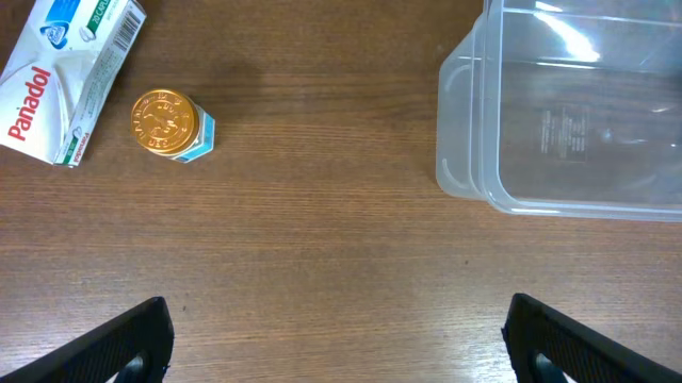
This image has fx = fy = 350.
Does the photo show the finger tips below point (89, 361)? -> no
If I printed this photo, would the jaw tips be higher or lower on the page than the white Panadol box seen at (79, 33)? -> lower
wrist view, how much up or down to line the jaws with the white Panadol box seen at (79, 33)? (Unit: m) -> 0.067 up
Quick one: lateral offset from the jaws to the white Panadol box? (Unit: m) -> 0.171 left
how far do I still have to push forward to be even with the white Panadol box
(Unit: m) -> 0.174
